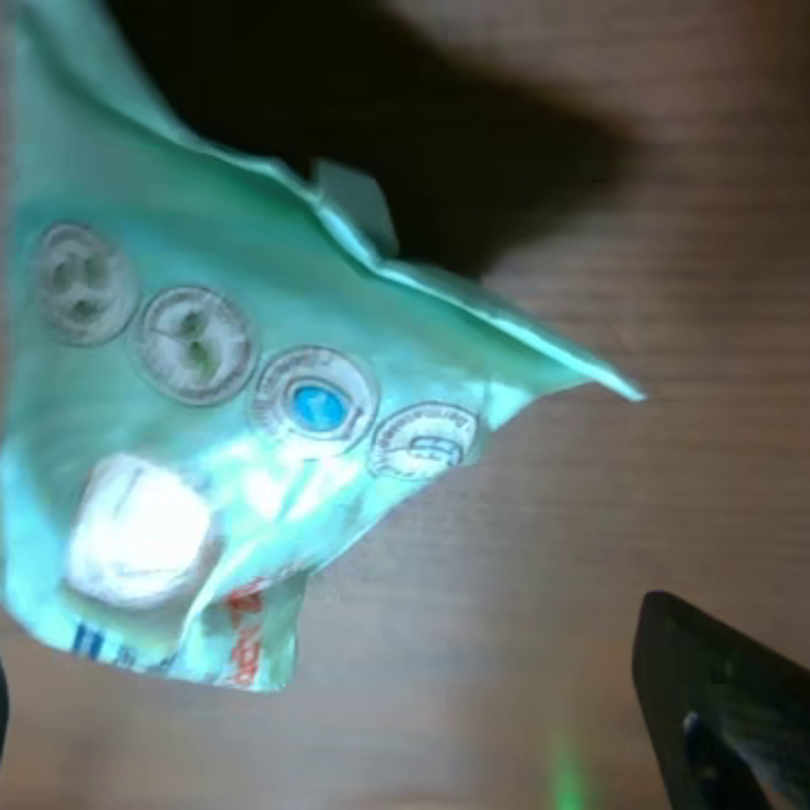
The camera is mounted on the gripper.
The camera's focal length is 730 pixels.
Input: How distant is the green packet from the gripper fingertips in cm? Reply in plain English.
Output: Roughly 4.0 cm.
